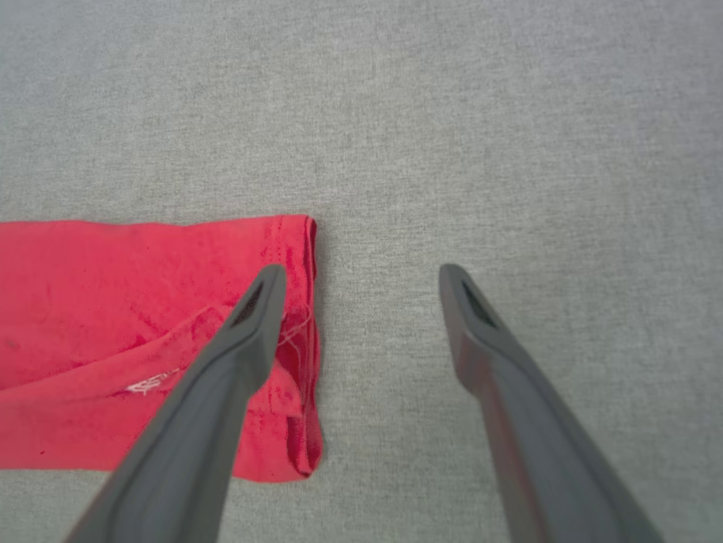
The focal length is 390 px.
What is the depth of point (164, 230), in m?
0.195
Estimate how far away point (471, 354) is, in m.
0.082
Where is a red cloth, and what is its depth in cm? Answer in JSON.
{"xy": [36, 324], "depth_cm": 19.2}
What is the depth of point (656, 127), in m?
0.175
